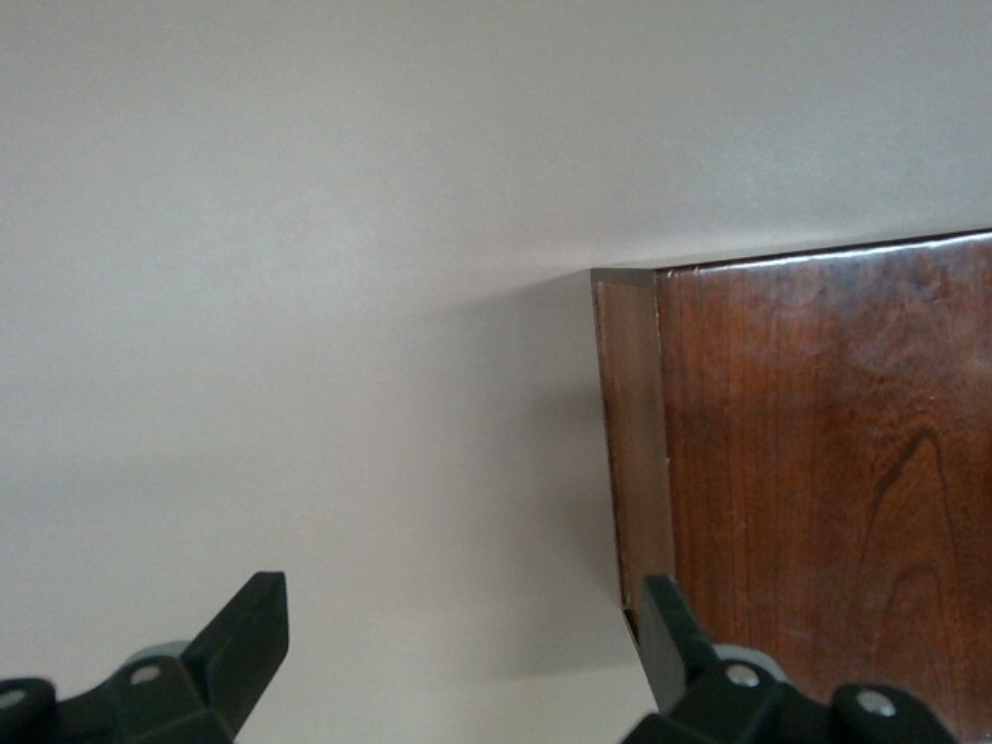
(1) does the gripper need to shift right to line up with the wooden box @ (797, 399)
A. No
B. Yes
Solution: B. Yes
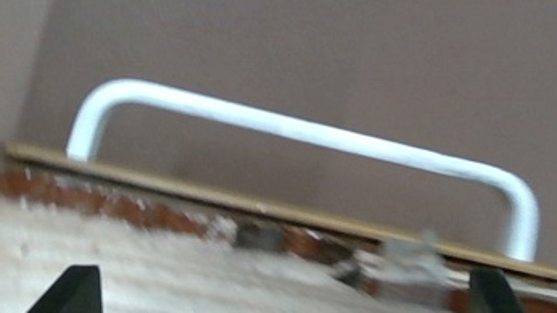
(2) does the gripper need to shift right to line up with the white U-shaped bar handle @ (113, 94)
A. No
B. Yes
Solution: A. No
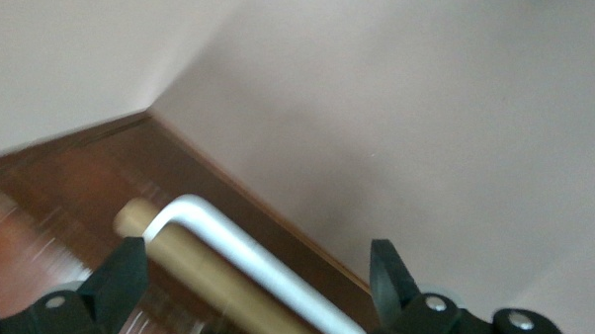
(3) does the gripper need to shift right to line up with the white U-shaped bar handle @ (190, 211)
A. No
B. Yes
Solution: A. No
